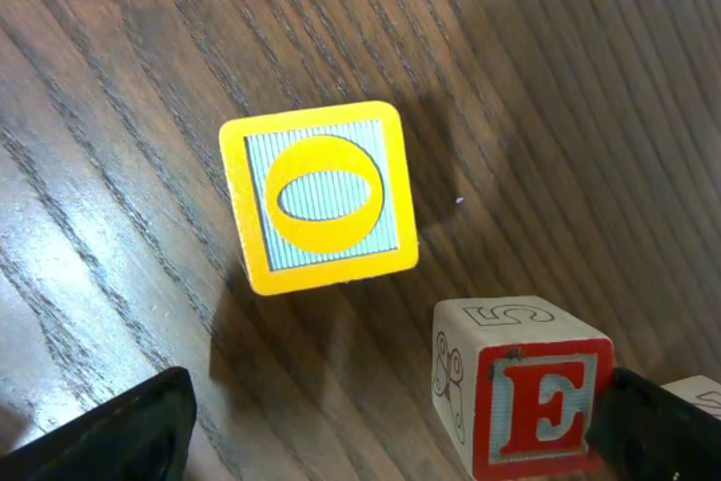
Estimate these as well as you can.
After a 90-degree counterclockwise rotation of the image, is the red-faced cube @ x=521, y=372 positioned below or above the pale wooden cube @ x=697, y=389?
below
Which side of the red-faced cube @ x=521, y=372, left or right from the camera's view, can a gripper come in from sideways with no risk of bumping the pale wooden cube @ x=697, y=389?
left
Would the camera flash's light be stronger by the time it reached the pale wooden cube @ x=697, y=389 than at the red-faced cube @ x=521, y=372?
no
